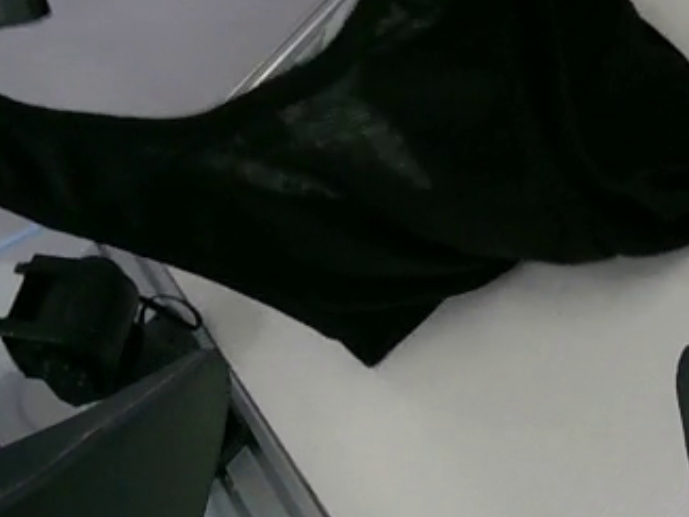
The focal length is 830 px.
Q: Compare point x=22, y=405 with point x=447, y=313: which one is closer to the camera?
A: Point x=447, y=313 is closest.
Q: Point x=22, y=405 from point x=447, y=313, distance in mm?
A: approx 474 mm
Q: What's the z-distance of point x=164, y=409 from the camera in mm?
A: It's 123 mm away.
